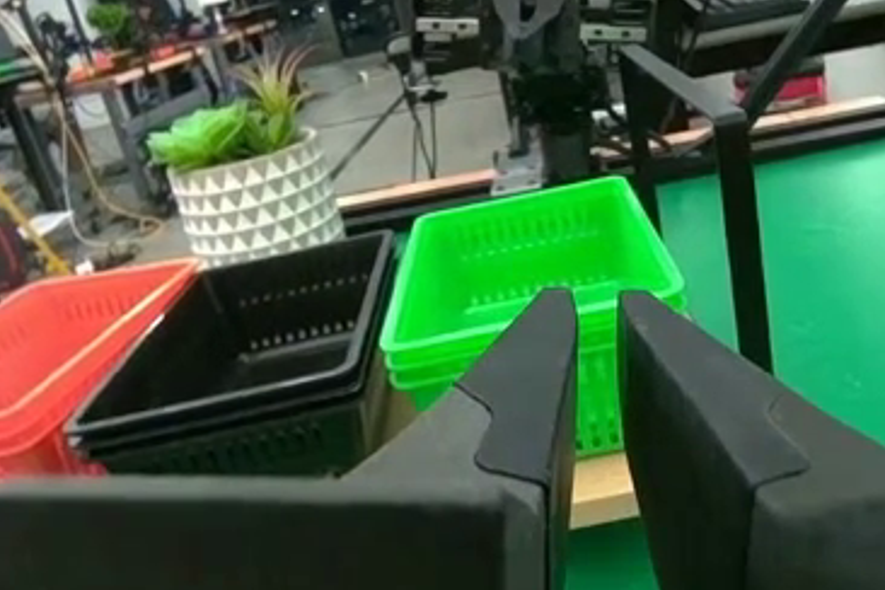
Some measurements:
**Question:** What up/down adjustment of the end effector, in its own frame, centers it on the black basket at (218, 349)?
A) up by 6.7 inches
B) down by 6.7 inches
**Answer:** B)

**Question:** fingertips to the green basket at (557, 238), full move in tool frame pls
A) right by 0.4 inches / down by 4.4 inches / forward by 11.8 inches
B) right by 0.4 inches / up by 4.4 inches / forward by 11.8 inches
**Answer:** A)

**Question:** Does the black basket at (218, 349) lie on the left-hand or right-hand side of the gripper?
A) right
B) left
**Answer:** B)

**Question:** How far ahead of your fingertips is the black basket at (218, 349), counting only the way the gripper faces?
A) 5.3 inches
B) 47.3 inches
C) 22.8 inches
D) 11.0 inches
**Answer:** D)

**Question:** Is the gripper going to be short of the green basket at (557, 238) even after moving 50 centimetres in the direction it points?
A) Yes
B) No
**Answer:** B)

